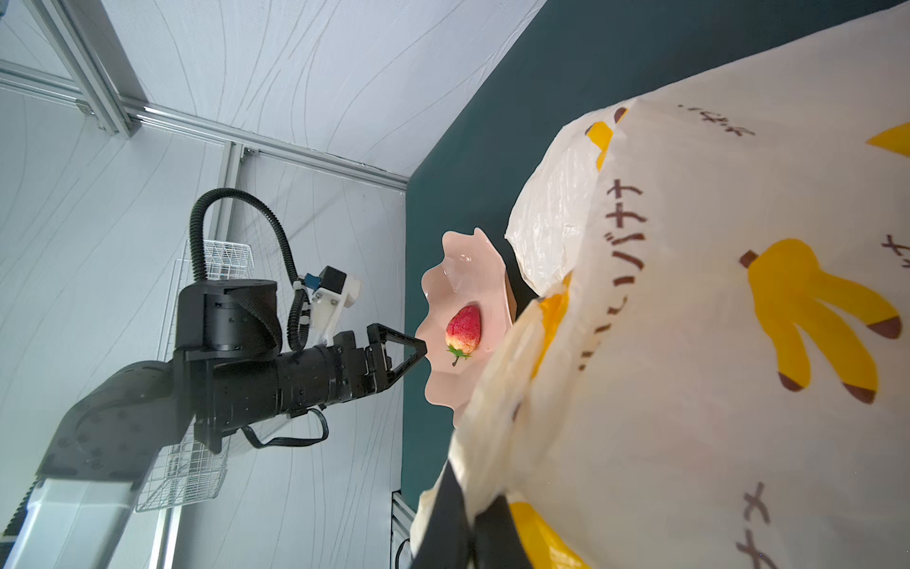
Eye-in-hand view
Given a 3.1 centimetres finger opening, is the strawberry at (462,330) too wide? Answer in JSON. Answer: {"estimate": true}
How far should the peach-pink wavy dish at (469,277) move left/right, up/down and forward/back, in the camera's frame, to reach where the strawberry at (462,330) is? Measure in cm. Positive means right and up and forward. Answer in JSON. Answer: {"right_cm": -1.1, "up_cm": -7.7, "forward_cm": -3.5}
